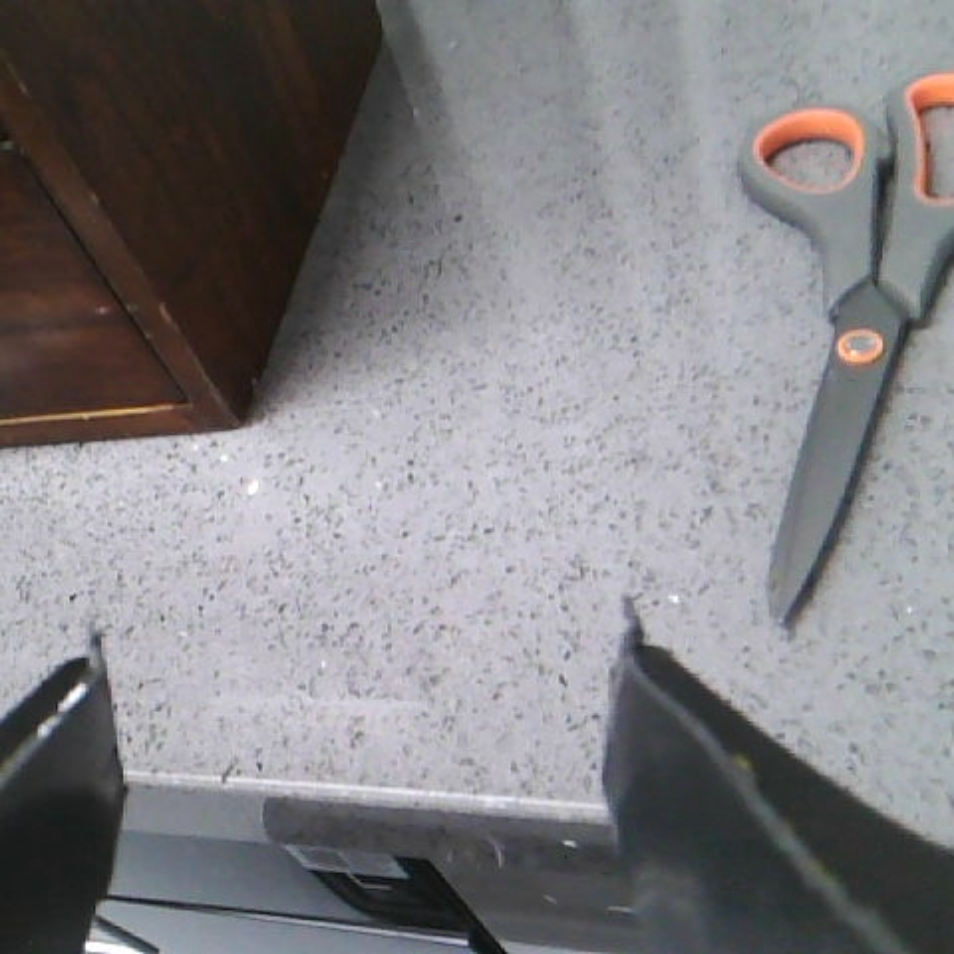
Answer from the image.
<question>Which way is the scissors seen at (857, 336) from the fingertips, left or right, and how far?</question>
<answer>Right 5.2 inches</answer>
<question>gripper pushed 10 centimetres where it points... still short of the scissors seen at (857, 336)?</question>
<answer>Yes</answer>
